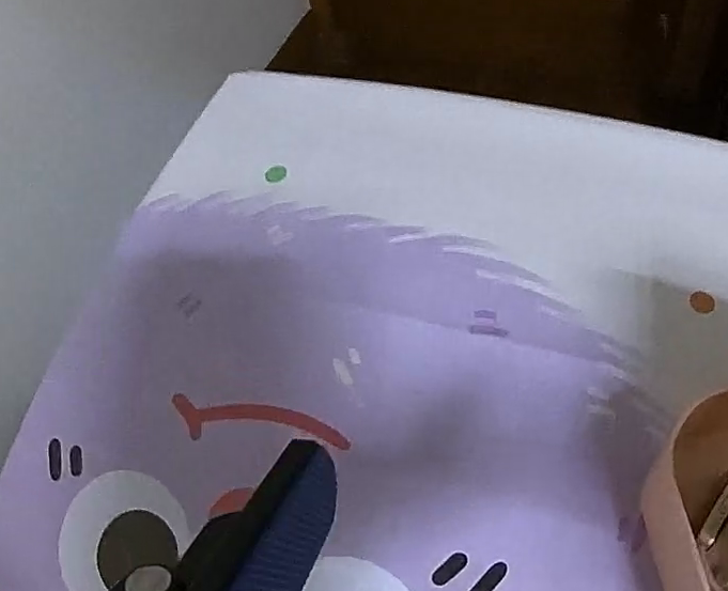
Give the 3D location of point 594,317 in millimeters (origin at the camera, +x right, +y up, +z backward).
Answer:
(102, -10, -280)

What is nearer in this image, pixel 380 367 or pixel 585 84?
pixel 380 367

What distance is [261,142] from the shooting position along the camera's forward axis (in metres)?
0.37

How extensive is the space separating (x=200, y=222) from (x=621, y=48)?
4.120ft

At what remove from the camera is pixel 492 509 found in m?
0.24

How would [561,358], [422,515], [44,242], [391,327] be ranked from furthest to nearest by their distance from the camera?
[44,242]
[391,327]
[561,358]
[422,515]

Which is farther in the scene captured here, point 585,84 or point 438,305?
point 585,84

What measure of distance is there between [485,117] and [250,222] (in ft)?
0.47

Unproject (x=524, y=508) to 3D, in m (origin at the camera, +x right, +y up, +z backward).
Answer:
(0.059, -0.083, -0.240)

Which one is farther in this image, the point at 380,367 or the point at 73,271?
the point at 73,271

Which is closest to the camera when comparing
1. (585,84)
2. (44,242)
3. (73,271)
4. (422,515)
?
(422,515)

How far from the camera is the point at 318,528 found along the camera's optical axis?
108 mm

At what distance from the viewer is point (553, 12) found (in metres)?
1.30

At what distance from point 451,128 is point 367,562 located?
232mm

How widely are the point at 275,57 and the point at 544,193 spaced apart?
120.5 cm

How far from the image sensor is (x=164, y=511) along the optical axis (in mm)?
261

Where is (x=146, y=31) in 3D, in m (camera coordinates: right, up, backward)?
(-0.372, 0.410, -0.969)

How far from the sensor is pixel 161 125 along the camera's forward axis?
108.7cm

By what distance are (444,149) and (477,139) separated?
19 millimetres

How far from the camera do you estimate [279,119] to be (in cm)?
38.0

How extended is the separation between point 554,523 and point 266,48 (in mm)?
1310

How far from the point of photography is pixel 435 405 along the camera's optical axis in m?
0.27

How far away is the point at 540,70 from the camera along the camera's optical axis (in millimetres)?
1417
